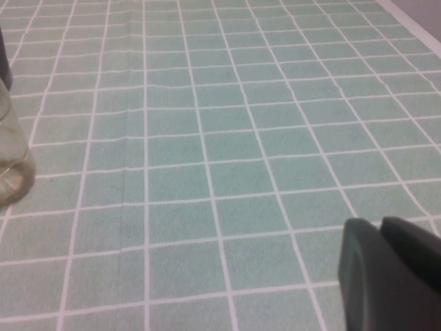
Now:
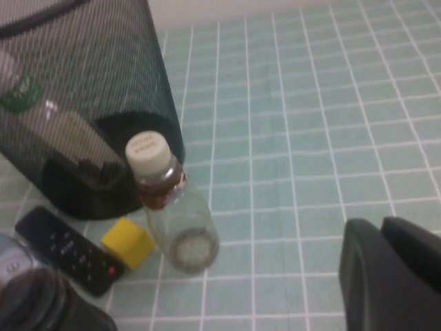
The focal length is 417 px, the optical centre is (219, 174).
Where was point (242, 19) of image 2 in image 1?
out of view
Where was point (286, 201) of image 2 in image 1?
[136, 131]
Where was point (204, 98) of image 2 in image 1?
[48, 37]
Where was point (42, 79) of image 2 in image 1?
out of view
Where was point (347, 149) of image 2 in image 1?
[212, 83]
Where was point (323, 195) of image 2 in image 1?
[181, 124]
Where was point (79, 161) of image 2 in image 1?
out of view
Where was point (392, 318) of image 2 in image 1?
on the gripper
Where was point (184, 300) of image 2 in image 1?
out of view
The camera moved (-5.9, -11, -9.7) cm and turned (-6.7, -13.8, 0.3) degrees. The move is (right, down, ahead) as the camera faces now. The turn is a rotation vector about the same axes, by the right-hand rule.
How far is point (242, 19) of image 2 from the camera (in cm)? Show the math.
Match in image 1: out of view, so can't triangulate
Depth ≈ 73.5 cm
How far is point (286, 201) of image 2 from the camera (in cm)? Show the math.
Match in image 1: (136, 131)
Lens distortion: small
Corrected for the turn = (136, 131) rotated by (6.7, 13.8, -0.3) degrees = (237, 82)
Parallax in y = 82 - 201 = -119 px
Pixels from centre = 82 - 174 = -92 px
Depth = (focal length × move down - pixels from centre × move ahead) / parallax = (417 × (-11) - (-92) × (-9.7)) / (-119) = (-4587 - 892.4) / (-119) = -5479.4 / (-119) = 46.0 cm
